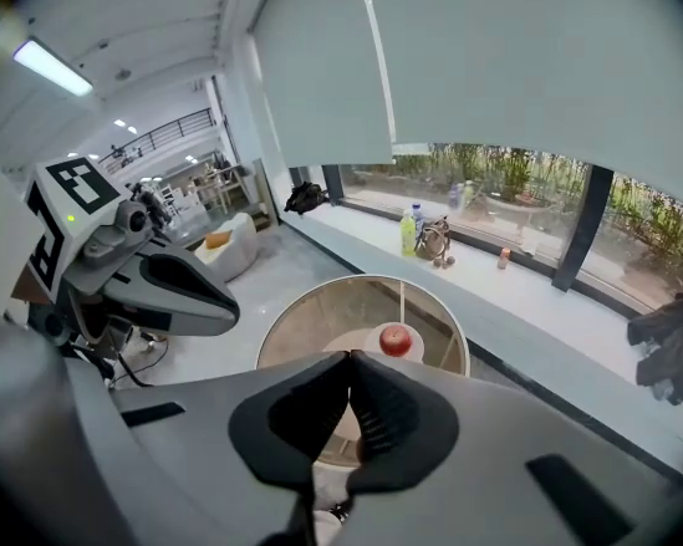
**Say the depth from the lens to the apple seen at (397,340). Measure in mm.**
443mm

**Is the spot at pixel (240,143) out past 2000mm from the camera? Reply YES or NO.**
YES

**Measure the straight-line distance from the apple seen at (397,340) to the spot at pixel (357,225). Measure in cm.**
101.6cm

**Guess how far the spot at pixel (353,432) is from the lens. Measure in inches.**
14.3in

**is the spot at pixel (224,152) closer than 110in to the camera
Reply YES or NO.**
NO

